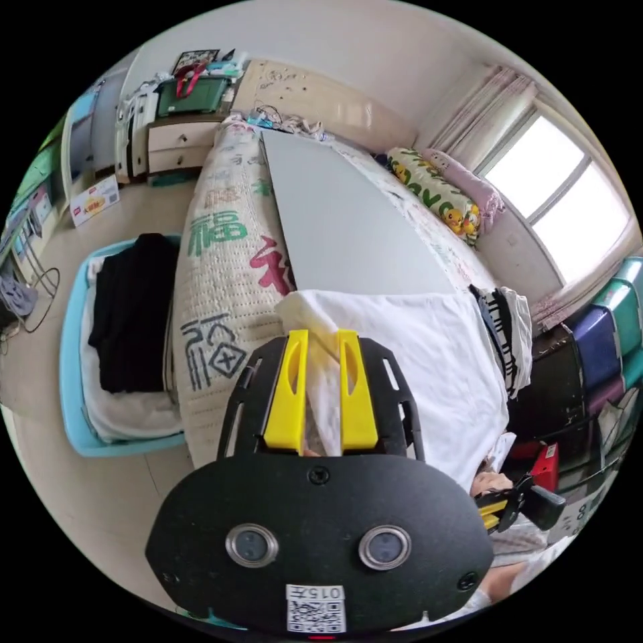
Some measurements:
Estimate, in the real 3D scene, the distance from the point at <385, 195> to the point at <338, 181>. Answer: ~13.2 inches
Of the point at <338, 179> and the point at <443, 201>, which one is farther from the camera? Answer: The point at <443, 201>
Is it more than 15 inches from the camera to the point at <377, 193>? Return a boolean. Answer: True
